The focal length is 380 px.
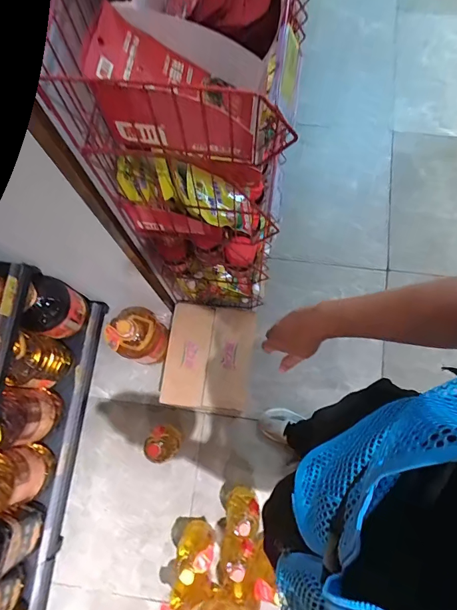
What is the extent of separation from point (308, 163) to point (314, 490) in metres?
1.449

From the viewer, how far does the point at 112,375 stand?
142.7 centimetres

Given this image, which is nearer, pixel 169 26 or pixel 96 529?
pixel 169 26

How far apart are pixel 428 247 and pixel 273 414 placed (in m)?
0.969

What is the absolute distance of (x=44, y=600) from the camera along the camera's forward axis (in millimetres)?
1105

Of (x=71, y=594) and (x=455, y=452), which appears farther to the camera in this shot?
(x=71, y=594)

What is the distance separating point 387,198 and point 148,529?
5.104 ft

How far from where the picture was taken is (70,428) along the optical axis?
1.227 m

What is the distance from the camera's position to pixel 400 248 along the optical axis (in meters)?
1.625

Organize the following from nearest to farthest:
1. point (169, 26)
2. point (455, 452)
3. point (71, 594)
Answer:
point (455, 452)
point (169, 26)
point (71, 594)

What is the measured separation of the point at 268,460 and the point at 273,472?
0.140 ft

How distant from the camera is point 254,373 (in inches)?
52.01

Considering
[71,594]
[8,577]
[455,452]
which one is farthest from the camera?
[71,594]

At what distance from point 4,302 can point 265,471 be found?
38.19 inches

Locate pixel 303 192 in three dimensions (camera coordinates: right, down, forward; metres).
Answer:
(0.311, -0.463, 1.599)

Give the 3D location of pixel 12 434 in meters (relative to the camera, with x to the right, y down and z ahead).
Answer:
(-0.576, 0.346, 1.005)

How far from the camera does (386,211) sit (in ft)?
5.182

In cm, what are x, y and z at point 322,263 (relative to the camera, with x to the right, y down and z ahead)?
(36.3, -16.1, 149.0)

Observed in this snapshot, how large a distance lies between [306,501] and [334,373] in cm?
92.9

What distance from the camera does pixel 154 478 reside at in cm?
132.3

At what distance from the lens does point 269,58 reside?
459 millimetres

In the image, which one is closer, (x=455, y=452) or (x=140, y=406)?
(x=455, y=452)

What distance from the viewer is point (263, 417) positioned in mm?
1338
